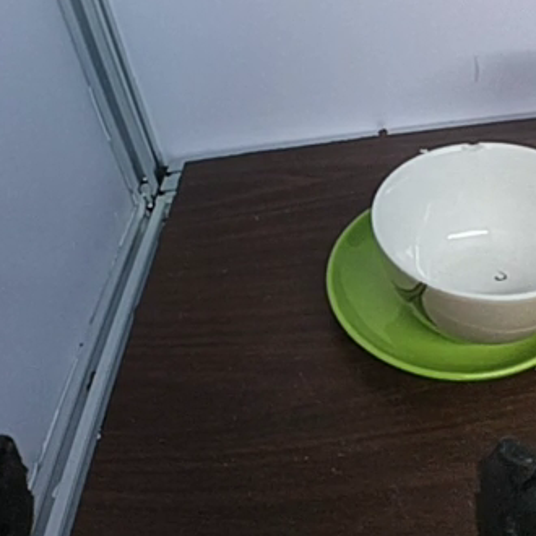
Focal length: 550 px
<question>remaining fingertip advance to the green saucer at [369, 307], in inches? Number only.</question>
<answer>6.8</answer>
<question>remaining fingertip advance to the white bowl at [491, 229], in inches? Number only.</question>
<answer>7.6</answer>
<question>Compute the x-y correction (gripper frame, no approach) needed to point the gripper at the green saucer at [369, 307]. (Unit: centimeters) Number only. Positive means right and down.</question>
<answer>[+6.3, +8.8]</answer>
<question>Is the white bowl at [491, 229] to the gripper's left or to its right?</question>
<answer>right</answer>
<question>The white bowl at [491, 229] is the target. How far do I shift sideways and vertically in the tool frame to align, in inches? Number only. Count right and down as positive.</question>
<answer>[+5.3, +2.0]</answer>
